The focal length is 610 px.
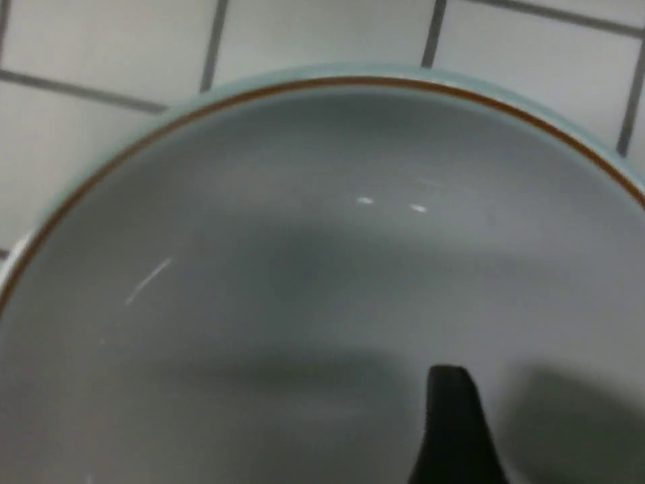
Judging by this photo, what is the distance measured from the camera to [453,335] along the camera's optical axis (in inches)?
5.34

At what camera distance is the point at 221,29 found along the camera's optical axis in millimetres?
143

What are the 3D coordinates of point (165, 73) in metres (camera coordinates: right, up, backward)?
(-0.036, 0.039, -0.143)

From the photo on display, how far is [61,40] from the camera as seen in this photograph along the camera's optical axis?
5.67 inches

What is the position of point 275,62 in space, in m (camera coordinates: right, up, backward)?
(-0.011, 0.041, -0.143)

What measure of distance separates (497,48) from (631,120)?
3.6 cm

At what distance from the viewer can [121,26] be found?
0.471 ft

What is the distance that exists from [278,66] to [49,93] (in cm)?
5.3

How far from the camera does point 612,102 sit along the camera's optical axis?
140 millimetres

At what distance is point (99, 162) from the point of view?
143 millimetres

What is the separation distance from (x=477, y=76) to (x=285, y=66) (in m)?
0.044

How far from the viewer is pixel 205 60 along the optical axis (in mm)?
143

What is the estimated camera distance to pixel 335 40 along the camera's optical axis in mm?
142

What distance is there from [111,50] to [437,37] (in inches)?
2.95

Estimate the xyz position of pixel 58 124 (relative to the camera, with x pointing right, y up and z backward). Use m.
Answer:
(-0.060, 0.027, -0.144)

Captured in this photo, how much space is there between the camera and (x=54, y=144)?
14.5 cm

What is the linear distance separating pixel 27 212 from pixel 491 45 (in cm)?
11.4
